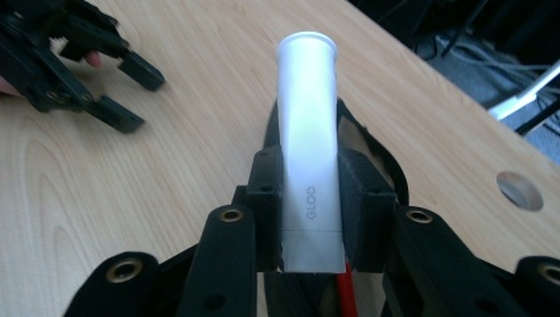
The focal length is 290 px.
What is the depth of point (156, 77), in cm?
28.0
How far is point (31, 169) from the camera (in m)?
0.224
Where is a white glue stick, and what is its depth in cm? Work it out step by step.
Position in the image: (305, 52)
Edge pixels: (307, 32), (313, 271)
Size in the image = √((313 - 307)² + (271 - 32)²) = 239 px
Physical size ≈ 8.6 cm
Distance from the camera = focal length × physical size / size in the image = 290 × 8.6 / 239 = 10.4 cm
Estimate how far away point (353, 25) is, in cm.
44.6
